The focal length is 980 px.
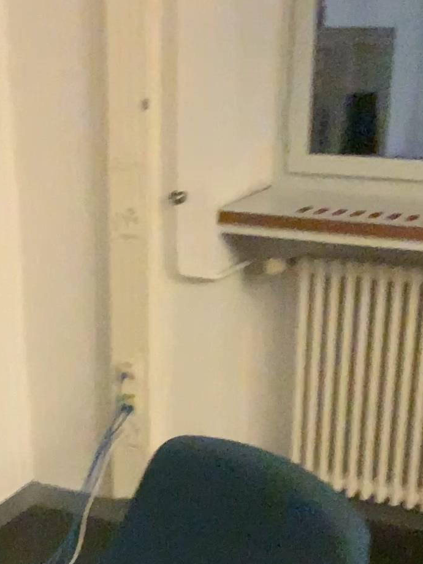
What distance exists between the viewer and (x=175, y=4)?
2.59 meters

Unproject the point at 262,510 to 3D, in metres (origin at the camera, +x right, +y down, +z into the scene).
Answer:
(0.06, 0.26, 1.10)

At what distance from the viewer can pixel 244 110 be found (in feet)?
9.66

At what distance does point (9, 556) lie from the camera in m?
2.82

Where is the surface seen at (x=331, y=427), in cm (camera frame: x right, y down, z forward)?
(37, 45, 298)

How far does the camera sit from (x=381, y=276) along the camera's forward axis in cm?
286

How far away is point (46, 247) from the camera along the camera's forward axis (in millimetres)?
2896

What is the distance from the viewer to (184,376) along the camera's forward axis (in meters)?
2.85

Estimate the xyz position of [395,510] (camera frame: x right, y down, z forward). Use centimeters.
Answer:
(57, 70, 297)

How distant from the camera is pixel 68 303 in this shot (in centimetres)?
294

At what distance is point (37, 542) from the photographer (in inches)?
113

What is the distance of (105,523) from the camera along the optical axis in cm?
283

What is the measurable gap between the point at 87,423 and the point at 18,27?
3.90 feet

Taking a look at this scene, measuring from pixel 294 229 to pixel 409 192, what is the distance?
0.37 metres
